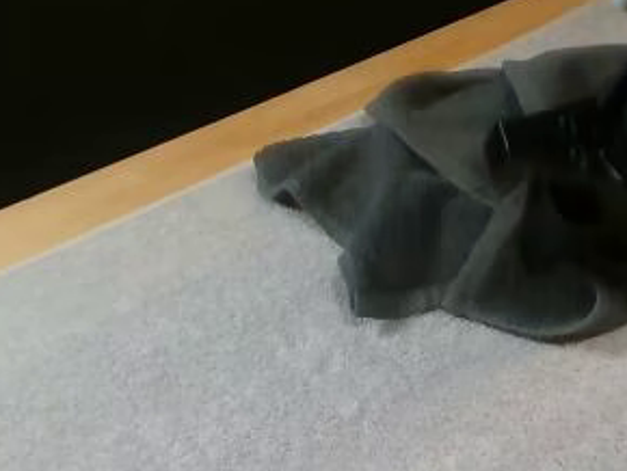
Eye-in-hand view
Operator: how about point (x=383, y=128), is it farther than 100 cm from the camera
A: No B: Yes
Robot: A
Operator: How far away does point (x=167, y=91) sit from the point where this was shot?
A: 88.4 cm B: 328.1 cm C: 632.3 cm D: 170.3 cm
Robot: A
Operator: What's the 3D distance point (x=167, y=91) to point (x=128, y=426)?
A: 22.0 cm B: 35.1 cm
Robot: B
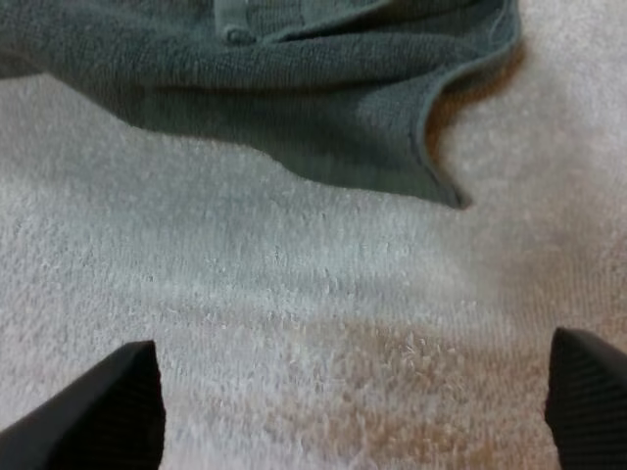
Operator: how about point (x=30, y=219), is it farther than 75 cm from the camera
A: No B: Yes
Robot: A
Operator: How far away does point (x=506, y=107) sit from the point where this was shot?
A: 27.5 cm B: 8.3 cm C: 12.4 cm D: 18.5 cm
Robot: A
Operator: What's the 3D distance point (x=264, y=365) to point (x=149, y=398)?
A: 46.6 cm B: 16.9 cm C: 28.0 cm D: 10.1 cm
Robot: B
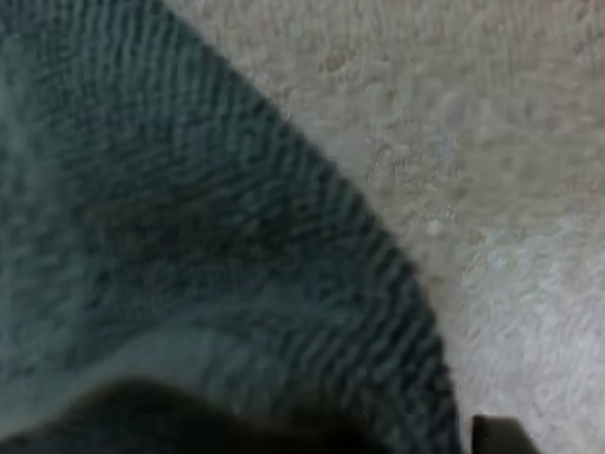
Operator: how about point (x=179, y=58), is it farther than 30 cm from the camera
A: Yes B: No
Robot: B
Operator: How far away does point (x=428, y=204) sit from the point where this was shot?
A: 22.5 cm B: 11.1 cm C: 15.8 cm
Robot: A
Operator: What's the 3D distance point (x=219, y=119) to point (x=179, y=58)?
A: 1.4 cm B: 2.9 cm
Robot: A
